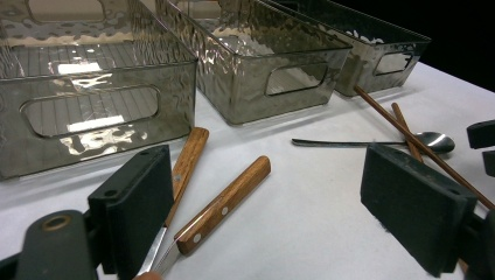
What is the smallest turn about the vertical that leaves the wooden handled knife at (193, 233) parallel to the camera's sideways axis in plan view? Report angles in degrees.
54 deg
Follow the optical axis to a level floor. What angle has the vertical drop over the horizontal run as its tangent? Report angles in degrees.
39 deg
